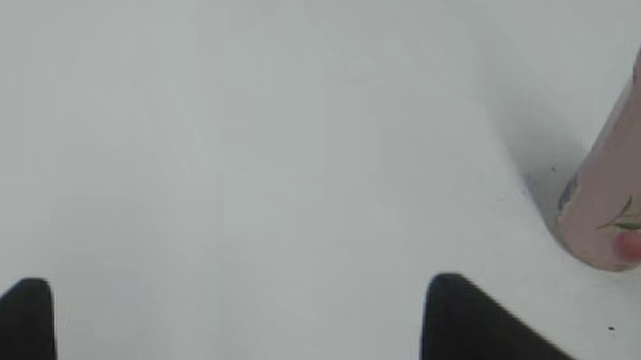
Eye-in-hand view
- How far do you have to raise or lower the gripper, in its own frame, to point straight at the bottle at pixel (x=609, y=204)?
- down: 0.100 m
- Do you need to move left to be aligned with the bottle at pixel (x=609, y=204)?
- no
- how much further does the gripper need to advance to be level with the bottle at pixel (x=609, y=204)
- 0.241 m
